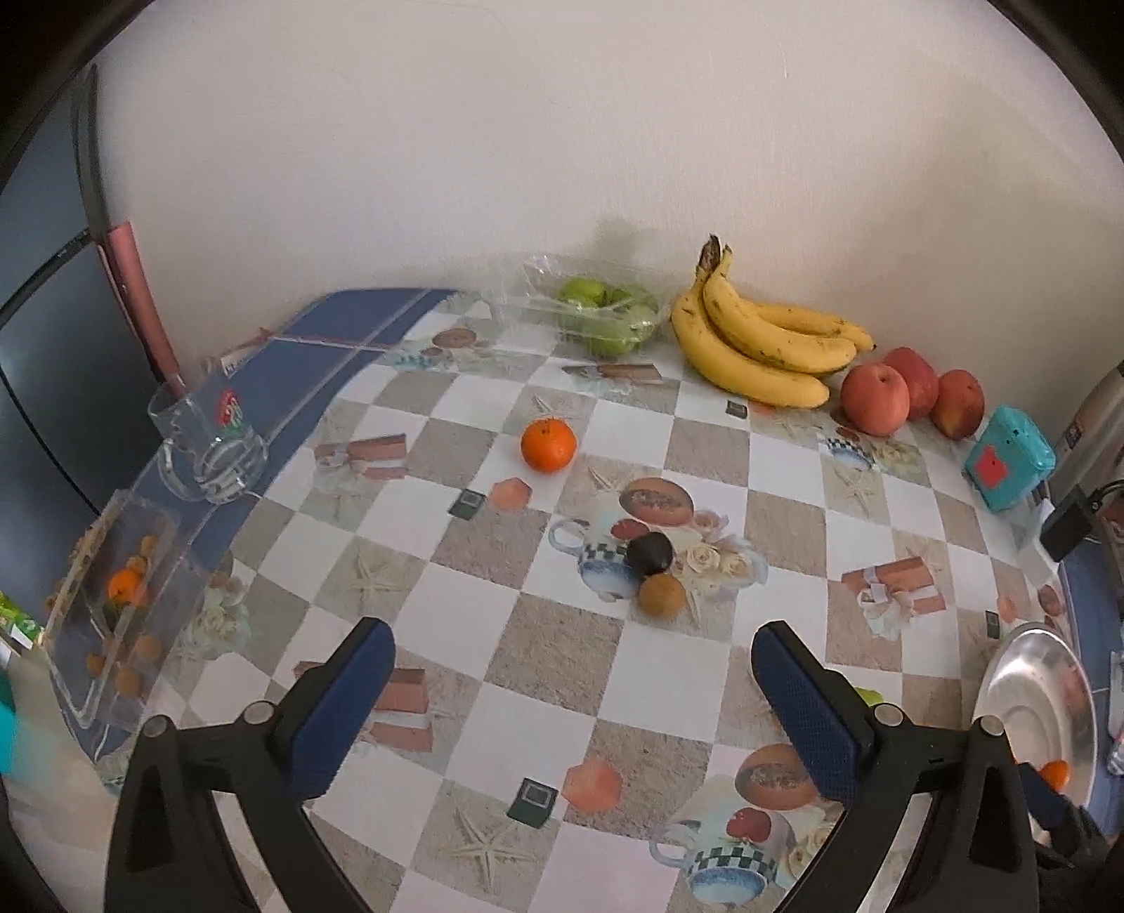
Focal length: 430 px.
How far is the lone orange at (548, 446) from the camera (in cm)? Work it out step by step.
Physical span ≈ 4.1 cm
Opposite edges: (548, 417), (548, 474)
Apparent span = 474 − 417 = 57 px
Depth = focal length × physical span / apparent span = 430 × 4.1 / 57 = 30.9 cm
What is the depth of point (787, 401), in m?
0.351
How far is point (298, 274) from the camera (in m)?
0.573
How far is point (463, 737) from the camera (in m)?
0.202
